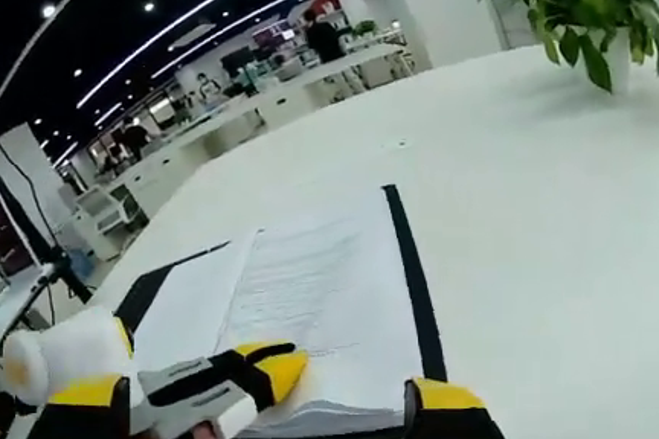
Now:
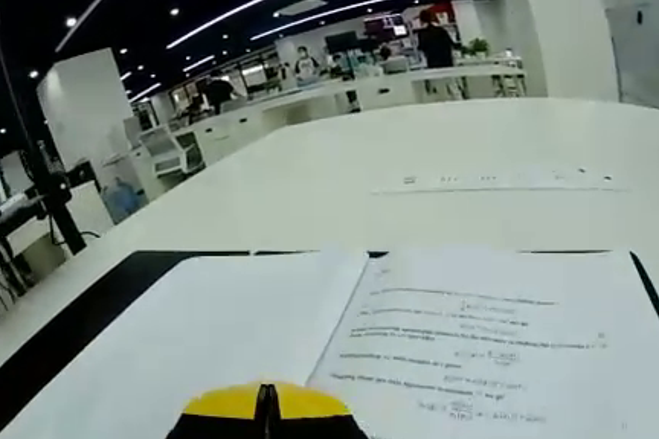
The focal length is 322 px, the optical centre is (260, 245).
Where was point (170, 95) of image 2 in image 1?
[88, 151]
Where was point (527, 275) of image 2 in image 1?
[321, 218]
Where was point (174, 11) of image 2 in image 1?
[77, 72]
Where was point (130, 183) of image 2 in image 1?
[79, 248]
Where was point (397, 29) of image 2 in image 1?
[285, 34]
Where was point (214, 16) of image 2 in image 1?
[114, 65]
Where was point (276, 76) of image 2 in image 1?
[184, 107]
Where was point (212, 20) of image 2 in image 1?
[114, 70]
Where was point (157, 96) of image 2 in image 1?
[77, 156]
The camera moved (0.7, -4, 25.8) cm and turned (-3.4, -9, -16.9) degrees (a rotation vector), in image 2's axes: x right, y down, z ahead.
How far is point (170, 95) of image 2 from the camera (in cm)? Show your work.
Match in image 1: (88, 151)
Lens distortion: too large to triangulate
Depth: about 518.1 cm
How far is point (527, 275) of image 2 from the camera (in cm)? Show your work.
Match in image 1: (321, 218)
Lens distortion: too large to triangulate
Depth: about 12.8 cm
